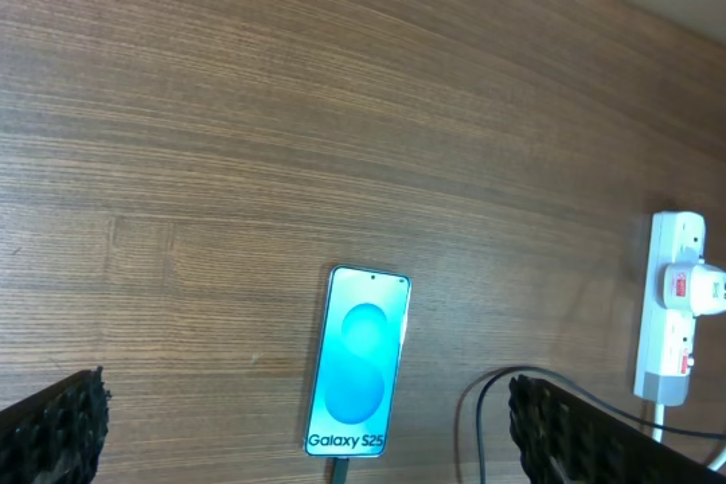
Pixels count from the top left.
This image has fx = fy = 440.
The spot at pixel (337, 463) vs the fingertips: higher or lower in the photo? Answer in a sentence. The spot at pixel (337, 463) is lower in the photo.
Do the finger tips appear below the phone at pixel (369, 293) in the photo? Yes.
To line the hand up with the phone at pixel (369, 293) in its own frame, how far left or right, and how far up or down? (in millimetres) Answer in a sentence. The in-plane displacement from the gripper axis to the phone at pixel (369, 293) amounts to 40 mm right and 114 mm down.
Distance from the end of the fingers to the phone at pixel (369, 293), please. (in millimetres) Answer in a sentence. Measured at the fingertips, my distance to the phone is 251 mm.
